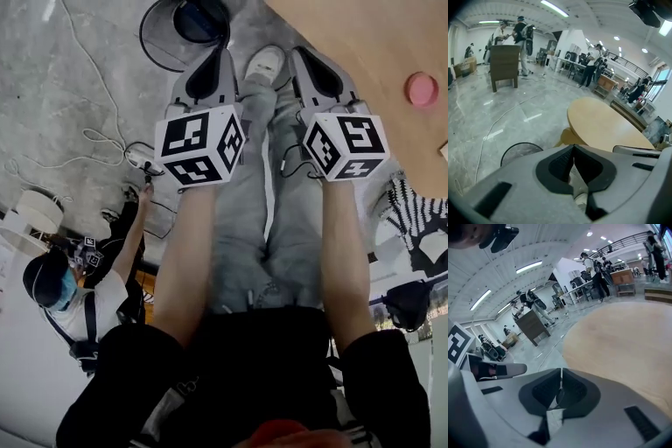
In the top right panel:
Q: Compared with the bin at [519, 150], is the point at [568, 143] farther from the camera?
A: No.
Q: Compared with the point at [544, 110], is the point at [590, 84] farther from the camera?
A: Yes.
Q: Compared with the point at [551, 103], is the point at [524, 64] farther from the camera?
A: Yes.
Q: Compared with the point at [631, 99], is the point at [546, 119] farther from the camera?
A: No.
